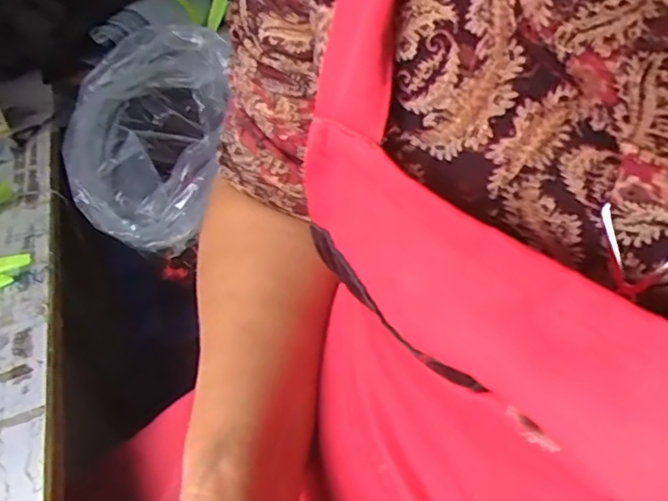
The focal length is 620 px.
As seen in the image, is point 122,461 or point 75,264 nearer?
point 122,461

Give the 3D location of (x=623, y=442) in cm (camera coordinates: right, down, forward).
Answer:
(6.2, 4.1, 13.2)

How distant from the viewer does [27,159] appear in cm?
80.9

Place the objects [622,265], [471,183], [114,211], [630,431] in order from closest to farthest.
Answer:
[630,431]
[622,265]
[471,183]
[114,211]

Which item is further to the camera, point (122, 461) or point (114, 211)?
point (114, 211)

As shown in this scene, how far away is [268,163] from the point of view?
1.064ft

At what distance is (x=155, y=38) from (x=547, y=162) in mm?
681

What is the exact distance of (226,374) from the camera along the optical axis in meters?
0.277

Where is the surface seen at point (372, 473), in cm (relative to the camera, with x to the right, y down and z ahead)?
(1.6, 9.1, 25.0)

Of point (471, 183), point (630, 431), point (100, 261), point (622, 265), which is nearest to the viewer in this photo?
point (630, 431)

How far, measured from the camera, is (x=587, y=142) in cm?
16.2

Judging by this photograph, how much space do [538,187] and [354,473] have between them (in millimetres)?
149

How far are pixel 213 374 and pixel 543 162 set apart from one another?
175 mm

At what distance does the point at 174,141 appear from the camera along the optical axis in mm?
780

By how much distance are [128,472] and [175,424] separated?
1.78 inches

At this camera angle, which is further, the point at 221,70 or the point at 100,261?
the point at 100,261

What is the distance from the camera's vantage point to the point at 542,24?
162mm

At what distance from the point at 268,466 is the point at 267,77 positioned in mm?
162

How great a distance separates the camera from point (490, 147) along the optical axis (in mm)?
178

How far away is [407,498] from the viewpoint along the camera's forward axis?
23.4cm

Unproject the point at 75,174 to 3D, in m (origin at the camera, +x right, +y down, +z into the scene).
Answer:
(-0.289, -0.085, 0.692)

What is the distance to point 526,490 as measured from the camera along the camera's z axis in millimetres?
204

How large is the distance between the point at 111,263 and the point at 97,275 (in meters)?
0.029
